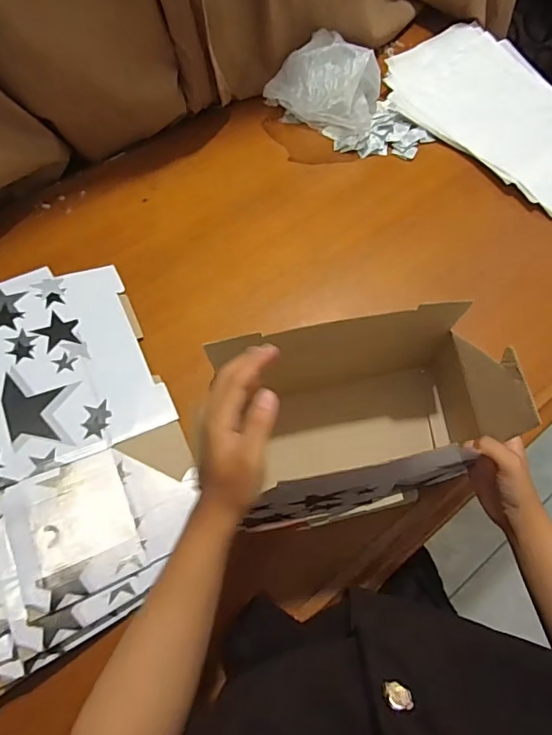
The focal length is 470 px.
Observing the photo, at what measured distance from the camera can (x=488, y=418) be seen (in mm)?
471

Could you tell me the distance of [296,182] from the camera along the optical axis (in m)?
0.781

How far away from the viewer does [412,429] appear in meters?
0.610

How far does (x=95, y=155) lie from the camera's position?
0.804 meters

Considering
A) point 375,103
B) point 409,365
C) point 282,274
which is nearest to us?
point 409,365

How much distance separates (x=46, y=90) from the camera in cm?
64.9

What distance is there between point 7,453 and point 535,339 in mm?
700

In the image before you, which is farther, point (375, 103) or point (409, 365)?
point (375, 103)

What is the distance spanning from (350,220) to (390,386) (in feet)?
0.915

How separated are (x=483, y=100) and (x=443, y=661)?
2.870 ft

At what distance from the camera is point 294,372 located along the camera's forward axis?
2.270ft

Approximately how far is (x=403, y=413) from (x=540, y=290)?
0.296 metres

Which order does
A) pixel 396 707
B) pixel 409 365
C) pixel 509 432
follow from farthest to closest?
pixel 409 365, pixel 509 432, pixel 396 707

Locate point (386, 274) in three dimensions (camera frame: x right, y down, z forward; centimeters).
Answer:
(16.8, -14.4, 69.5)

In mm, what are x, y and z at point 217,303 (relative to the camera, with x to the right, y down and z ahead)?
(-86, -99, 707)

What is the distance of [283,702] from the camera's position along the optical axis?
26.5cm

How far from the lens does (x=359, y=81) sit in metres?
0.707

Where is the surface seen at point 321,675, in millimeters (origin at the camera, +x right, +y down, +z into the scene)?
(26, 168, 279)

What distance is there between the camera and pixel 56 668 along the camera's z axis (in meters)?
0.532

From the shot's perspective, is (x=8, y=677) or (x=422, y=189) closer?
(x=8, y=677)

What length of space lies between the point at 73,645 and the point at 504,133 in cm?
94.4

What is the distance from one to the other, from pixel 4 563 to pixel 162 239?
0.471 meters

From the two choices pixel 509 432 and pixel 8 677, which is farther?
pixel 8 677
